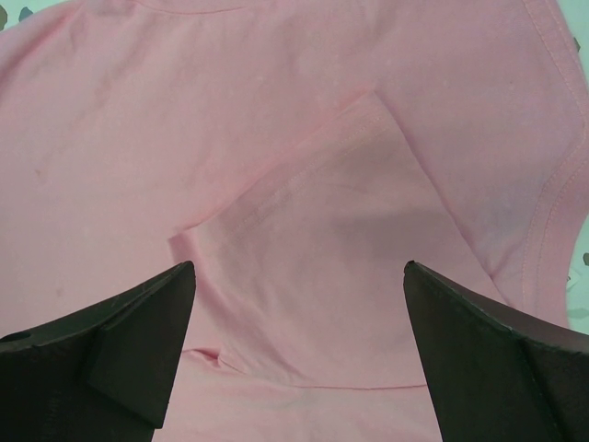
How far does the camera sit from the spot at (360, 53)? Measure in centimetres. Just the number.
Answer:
19.6
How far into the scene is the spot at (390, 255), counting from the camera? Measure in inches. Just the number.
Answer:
8.8
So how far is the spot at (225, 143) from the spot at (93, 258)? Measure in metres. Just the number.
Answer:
0.149
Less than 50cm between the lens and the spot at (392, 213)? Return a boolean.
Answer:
True
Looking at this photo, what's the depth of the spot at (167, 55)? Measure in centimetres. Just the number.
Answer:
22.3
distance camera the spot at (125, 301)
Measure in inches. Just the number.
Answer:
3.8
